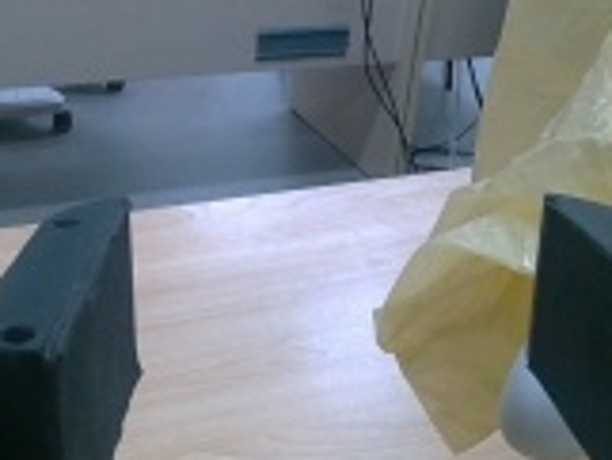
Is the distance from the camera to the spot at pixel <267, 66> greater than the distance to the spot at pixel <172, 260>?
Yes
Which lies at a shorter distance from the camera: the spot at pixel <241, 32> or the spot at pixel <545, 13>?
That's the spot at pixel <545, 13>.
So how far away from us is the spot at pixel <77, 458> in this picture in centimeters?
Roughly 7 cm.
Can you tell how far the spot at pixel <43, 62> is from the camera in centimeters?
Depth: 152 cm.
Estimate the distance from the camera to the spot at pixel <32, 435>. [centimeters]
Around 7 cm.
Determine the distance from the spot at pixel <241, 32> to the spot at pixel <545, 13>. [centimeters]
Somewhere around 151 cm.
